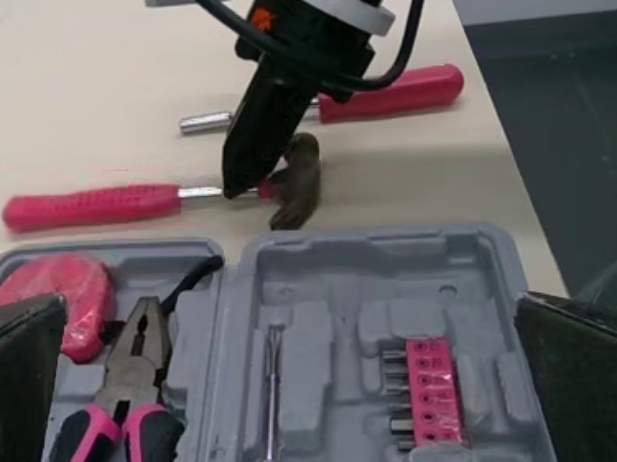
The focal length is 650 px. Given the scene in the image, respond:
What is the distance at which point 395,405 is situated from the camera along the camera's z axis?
0.788ft

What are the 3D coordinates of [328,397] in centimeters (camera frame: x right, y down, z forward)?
(0.7, 6.3, 24.5)

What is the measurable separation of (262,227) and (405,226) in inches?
3.07

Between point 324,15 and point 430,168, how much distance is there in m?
0.114

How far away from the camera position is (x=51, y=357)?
0.090 m

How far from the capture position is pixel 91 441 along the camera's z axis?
0.754ft

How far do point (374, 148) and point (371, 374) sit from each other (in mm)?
164

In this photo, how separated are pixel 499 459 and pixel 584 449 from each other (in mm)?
160

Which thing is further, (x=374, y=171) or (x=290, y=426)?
(x=374, y=171)

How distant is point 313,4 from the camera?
27.8 centimetres

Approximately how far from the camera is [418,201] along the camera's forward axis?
1.122 feet

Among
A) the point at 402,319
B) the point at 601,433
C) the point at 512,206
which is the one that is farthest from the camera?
the point at 512,206

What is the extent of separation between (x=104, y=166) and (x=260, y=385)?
20.8 cm

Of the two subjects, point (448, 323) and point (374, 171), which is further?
point (374, 171)

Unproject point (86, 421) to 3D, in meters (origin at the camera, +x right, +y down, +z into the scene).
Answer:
(-0.084, 0.072, 0.236)

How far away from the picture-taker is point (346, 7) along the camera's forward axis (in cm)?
27.9

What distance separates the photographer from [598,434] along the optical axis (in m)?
0.082

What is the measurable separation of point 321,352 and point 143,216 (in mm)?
145

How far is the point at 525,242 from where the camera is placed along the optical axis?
31.4 centimetres

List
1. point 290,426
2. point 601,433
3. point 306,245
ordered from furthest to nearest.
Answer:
1. point 306,245
2. point 290,426
3. point 601,433

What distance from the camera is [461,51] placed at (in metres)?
0.451

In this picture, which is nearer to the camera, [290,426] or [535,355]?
[535,355]

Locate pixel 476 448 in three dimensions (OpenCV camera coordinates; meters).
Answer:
(0.059, 0.077, 0.235)
